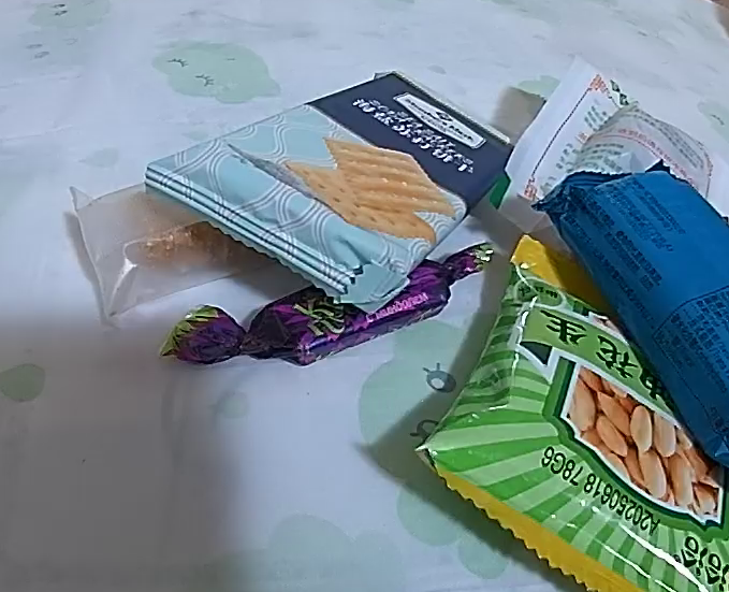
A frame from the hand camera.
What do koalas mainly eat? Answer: Koalas mainly eat eucalyptus leaves.
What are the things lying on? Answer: A white cover with pale green prints
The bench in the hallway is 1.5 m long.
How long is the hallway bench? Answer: 1.5 m
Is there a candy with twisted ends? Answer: Yes, there is.
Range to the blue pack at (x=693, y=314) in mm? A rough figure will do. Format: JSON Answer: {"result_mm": 139}
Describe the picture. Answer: Several wrapped snacks, including a cracker pack, a twisted candy and a bag of peanuts, lie on a light patterned surface.
